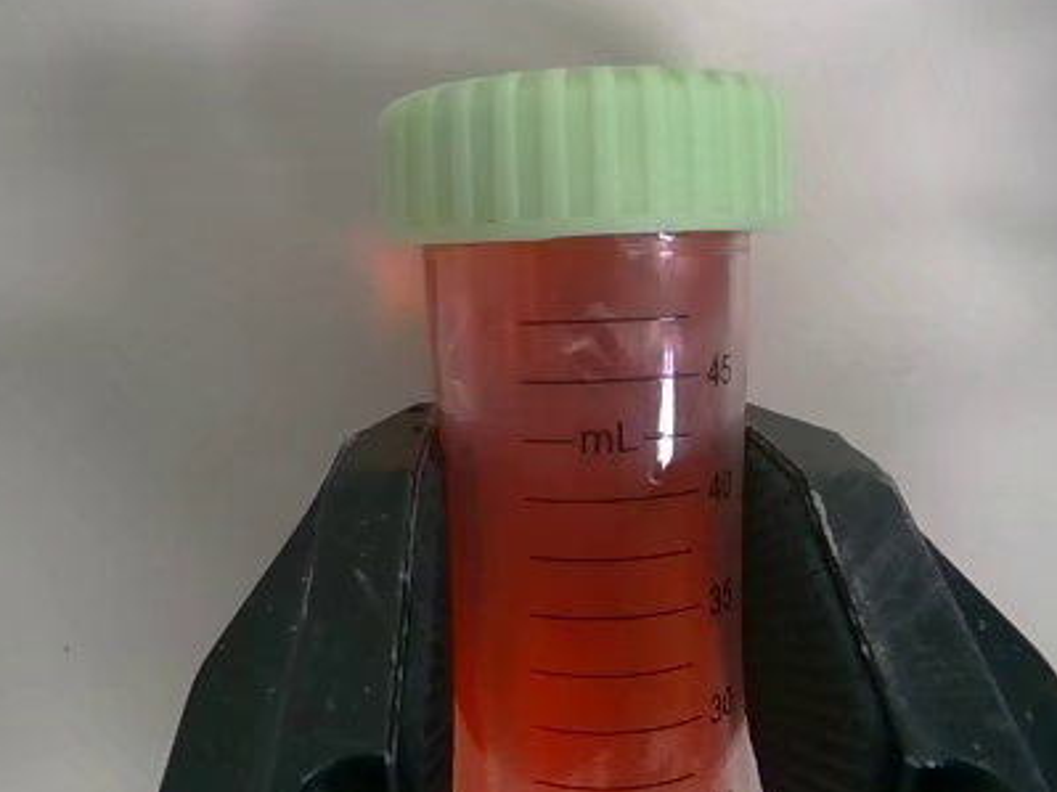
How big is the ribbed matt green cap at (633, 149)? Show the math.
True span: about 3.2 cm
Edges: (385, 162), (785, 142)
Span in the image = sqrt((785 - 385)^2 + (162 - 142)^2) = 400 px
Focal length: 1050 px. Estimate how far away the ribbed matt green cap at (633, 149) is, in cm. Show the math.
Depth = focal length * true span / span in the image = 1050 * 3.2 / 400 = 8.4 cm
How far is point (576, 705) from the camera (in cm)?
8.4
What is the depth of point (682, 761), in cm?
8.4
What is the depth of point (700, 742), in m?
0.085
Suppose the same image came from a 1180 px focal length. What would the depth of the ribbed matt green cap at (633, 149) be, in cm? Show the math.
Depth = focal length * true span / span in the image = 1180 * 3.2 / 400 = 9.4 cm
